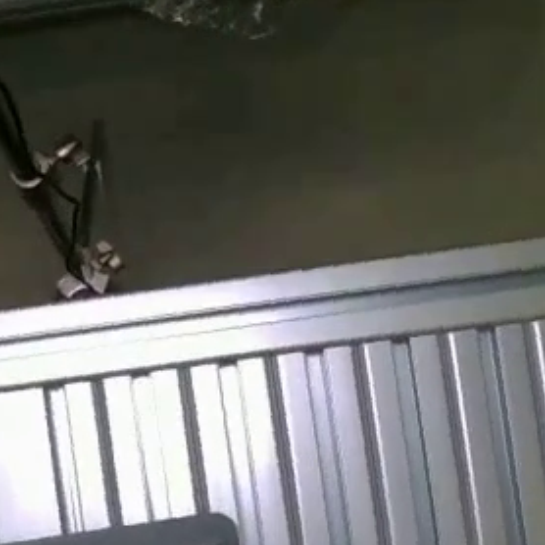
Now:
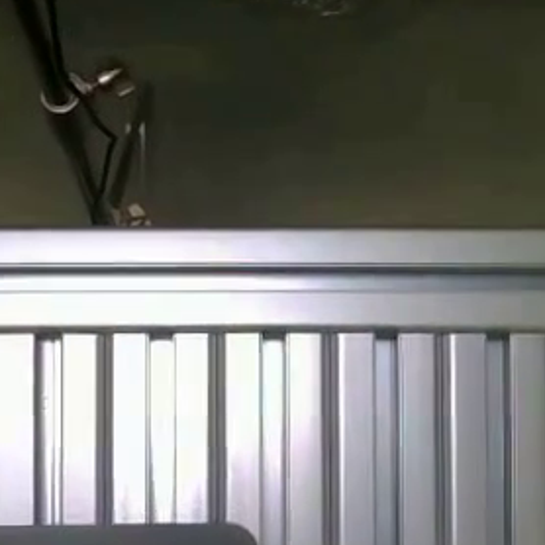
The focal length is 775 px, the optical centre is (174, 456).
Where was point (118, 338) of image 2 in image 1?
[107, 381]
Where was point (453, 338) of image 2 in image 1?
[366, 347]
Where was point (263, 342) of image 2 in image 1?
[220, 369]
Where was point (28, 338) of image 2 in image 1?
[38, 390]
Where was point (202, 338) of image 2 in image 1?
[172, 372]
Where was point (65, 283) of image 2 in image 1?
[61, 344]
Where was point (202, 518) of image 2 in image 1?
[192, 510]
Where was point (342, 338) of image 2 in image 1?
[280, 358]
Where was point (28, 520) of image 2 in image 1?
[57, 531]
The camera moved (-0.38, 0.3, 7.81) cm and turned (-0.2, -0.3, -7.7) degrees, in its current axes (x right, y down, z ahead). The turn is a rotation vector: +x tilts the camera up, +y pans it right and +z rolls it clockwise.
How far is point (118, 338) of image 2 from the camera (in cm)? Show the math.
Same point in image 1: (107, 381)
Lens distortion: small
Without the rotation = (107, 381) rotated by (0.2, 0.3, 7.7) degrees = (122, 370)
Parallax in y = 370 - 338 = 32 px
Pixels from centre = 370 - 456 = -86 px
Depth = (focal length * move down - pixels from centre * move ahead) / parallax = (775 * 0.3 - (-86) * 7.81) / 32 = (232.5 - (-671.66)) / 32 = 904.16 / 32 = 28.3 cm
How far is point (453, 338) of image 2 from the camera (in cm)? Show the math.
Same point in image 1: (366, 347)
Lens distortion: small
Without the rotation = (366, 347) rotated by (0.2, 0.3, 7.7) degrees = (383, 371)
Parallax in x = 383 - 453 = -70 px
Pixels from centre = 383 - 174 = 209 px
Depth = (focal length * move right - pixels from centre * move ahead) / parallax = (775 * (-0.38) - 209 * 7.81) / (-70) = (-294.5 - 1632.29) / (-70) = -1926.79 / (-70) = 27.5 cm
